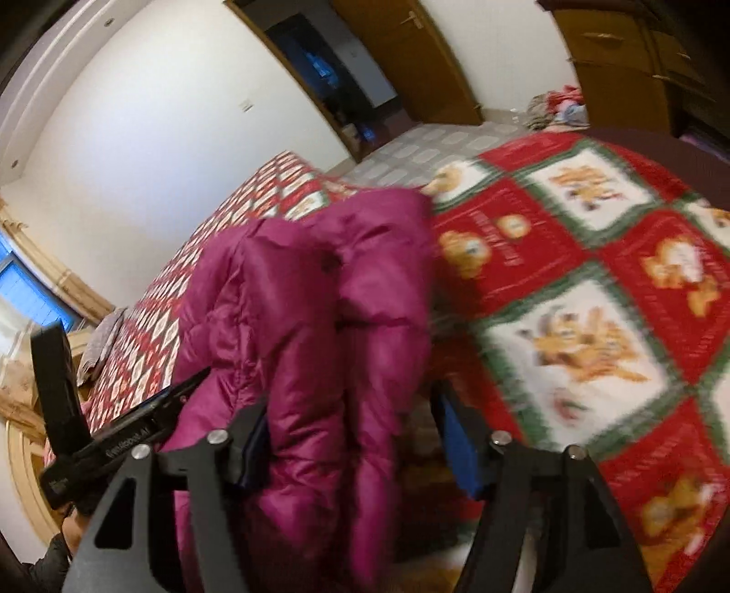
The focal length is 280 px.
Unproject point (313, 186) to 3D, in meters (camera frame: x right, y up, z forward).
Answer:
(-0.073, 0.209, 0.435)

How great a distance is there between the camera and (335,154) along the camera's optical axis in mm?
2152

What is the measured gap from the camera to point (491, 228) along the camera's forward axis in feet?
0.542

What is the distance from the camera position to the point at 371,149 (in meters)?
2.352

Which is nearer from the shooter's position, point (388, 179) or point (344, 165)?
point (388, 179)

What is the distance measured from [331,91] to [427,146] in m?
2.261

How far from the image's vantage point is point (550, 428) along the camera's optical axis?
86mm

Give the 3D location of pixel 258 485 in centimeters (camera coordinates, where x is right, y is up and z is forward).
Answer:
(-3.0, -5.2, 6.8)

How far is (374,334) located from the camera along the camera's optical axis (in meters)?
0.109

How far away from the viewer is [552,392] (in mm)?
94

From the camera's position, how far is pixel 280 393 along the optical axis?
87mm

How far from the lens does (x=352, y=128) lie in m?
2.374

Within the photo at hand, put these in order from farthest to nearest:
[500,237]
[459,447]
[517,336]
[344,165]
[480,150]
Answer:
[344,165], [480,150], [500,237], [517,336], [459,447]

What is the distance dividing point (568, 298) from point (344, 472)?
0.129 meters

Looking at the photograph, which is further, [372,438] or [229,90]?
[229,90]

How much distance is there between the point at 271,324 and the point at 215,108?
2.451m

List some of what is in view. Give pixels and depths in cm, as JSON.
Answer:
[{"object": "quilt", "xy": [570, 297], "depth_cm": 11.0}, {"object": "jacket", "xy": [310, 329], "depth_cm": 9.6}]

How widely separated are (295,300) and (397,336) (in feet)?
0.133
